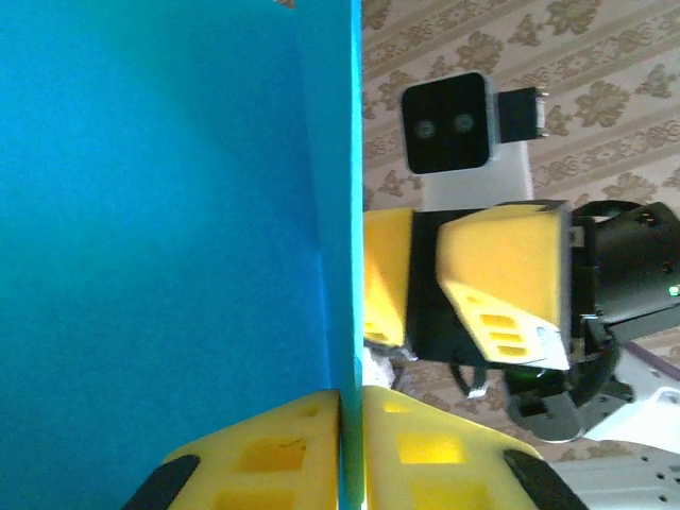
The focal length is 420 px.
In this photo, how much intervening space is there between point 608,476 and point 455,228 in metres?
0.412

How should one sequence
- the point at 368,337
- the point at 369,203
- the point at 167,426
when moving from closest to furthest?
the point at 167,426
the point at 368,337
the point at 369,203

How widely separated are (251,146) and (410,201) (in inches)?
23.44

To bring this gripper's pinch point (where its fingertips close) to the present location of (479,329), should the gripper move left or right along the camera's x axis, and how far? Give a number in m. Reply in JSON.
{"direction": "right", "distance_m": 0.039}

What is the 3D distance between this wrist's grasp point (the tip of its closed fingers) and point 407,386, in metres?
0.713

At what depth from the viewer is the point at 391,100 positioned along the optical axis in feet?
2.272

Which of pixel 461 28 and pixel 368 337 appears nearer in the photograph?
pixel 368 337

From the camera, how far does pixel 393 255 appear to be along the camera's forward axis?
16.0 cm

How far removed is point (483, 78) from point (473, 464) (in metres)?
0.162

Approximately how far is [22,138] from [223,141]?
63mm

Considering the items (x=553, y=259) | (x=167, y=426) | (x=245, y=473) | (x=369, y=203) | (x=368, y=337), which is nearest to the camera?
(x=245, y=473)

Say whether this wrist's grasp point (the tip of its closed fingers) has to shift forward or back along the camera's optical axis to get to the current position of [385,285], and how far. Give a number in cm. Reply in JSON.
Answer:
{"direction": "forward", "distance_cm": 5.9}

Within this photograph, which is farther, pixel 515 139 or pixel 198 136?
pixel 515 139

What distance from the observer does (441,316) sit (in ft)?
0.586

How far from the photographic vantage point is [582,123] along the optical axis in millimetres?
601

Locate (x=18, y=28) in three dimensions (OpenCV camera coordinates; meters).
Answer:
(-0.103, -0.072, 0.131)

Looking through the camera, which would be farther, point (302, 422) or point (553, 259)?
point (553, 259)

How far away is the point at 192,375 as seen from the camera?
13.5cm

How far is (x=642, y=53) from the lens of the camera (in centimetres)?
56.2

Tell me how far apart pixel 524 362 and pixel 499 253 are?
5.0 cm

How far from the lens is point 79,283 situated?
132 mm

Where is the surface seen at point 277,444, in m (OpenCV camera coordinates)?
(-0.011, 0.033, 0.071)

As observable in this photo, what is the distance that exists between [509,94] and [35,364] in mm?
203

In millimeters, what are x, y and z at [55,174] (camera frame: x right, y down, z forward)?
(-93, -26, 132)

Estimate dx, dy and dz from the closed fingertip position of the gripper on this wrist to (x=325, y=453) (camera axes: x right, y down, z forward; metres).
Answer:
(-0.005, -0.004, -0.029)

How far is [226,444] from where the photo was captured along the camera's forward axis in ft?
0.220

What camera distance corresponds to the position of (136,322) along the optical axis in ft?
0.437
